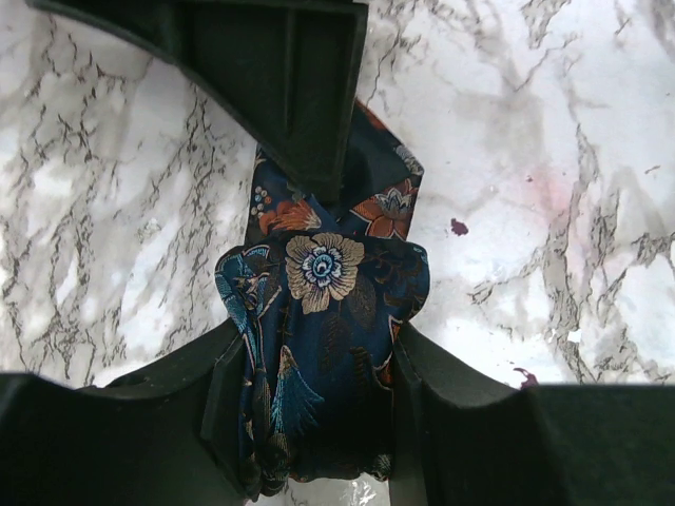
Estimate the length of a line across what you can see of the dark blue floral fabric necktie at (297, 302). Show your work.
True size ≈ 5.6 cm
Edge pixels: (226, 307), (426, 294)
Size in pixels = √((426 − 226)² + (307 − 294)²) = 200 px
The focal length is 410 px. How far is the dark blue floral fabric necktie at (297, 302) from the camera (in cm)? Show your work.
Depth = focal length × true size / size in pixels = 410 × 5.6 / 200 = 11.5 cm
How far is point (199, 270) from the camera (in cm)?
17.6
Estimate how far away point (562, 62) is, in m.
0.23
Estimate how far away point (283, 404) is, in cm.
10.7
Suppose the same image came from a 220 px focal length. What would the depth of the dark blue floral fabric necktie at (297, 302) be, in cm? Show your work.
Depth = focal length × true size / size in pixels = 220 × 5.6 / 200 = 6.2 cm
